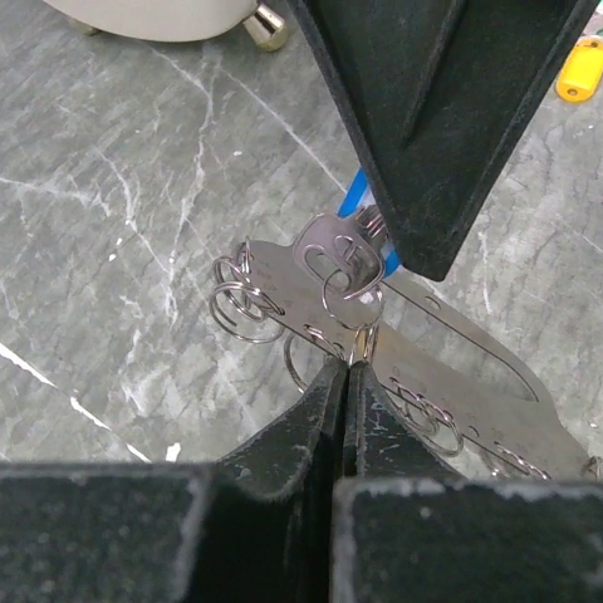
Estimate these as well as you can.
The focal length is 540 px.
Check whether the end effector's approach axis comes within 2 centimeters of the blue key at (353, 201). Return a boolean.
False
